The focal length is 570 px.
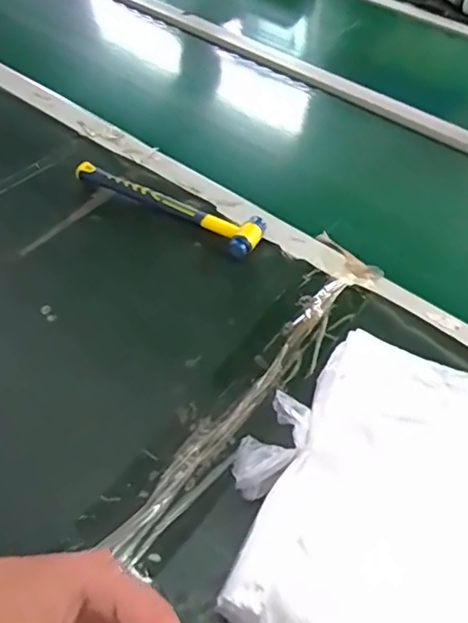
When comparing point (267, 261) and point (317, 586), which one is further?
point (267, 261)

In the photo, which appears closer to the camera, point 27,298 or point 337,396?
point 337,396

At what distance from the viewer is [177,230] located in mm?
656

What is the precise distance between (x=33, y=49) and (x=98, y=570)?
1.098 meters

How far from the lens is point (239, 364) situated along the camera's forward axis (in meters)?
0.563

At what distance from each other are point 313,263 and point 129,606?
415 millimetres

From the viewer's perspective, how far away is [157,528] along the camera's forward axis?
470 mm

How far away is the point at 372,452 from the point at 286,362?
13.0 cm

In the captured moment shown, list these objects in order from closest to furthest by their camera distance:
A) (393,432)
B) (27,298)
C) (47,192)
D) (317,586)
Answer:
(317,586), (393,432), (27,298), (47,192)

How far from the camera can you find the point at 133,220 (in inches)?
26.54

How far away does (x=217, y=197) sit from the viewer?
0.700m

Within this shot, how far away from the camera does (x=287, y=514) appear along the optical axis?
437mm

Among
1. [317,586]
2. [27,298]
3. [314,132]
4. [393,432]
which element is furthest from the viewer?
[314,132]

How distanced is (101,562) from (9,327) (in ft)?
1.155

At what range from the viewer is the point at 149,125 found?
76.43 inches

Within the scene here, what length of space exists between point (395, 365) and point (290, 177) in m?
1.988

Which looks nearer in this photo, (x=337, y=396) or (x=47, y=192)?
(x=337, y=396)

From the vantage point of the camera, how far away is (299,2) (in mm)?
1298

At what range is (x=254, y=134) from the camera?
2376mm

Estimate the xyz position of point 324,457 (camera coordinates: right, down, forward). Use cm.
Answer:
(7.0, 11.0, 45.7)

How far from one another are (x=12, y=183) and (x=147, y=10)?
493 mm

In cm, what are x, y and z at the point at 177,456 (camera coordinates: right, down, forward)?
(-4.7, 11.9, 50.6)

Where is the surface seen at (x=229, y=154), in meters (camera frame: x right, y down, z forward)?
(-0.018, -0.672, 2.372)
